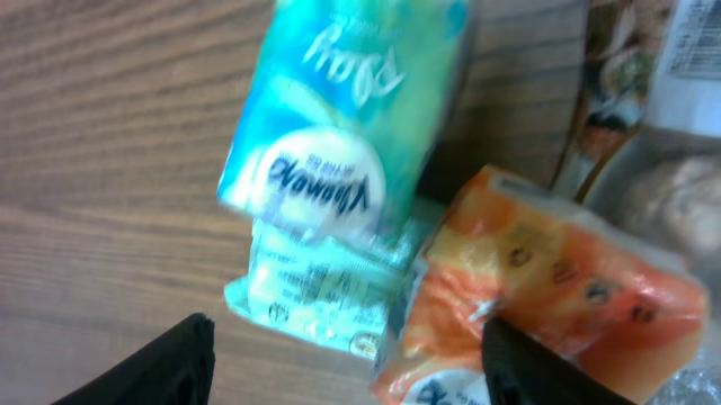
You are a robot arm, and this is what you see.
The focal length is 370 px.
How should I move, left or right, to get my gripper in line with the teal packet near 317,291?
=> left
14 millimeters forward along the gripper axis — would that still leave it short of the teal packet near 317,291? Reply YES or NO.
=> YES
